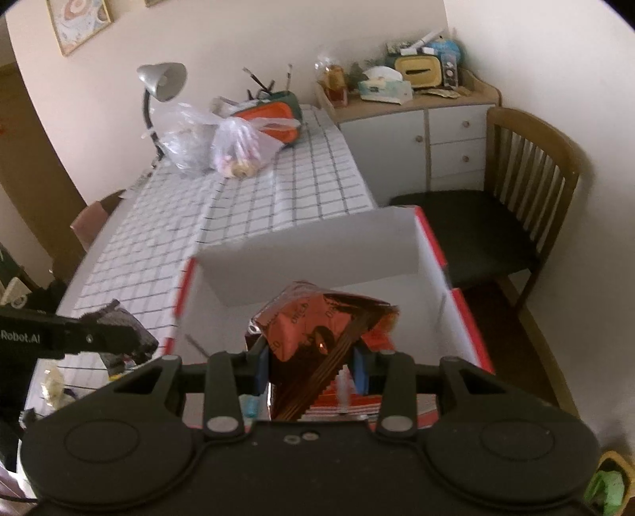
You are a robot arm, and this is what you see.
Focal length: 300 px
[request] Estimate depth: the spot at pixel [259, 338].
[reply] about 0.125 meters
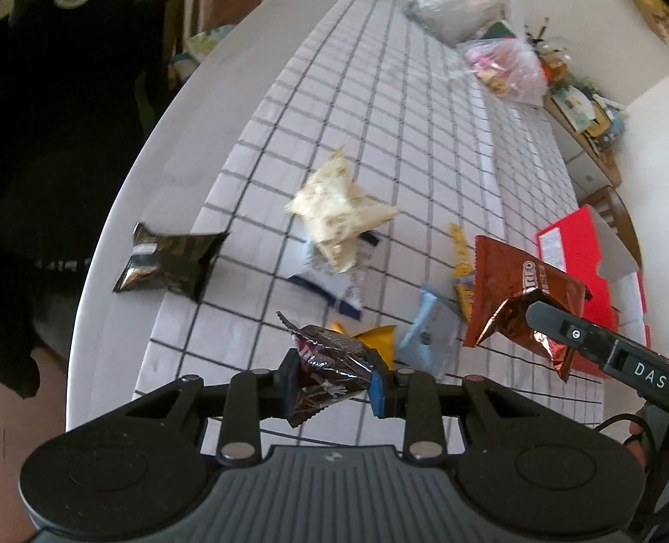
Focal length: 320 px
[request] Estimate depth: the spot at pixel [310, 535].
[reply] about 0.037 meters
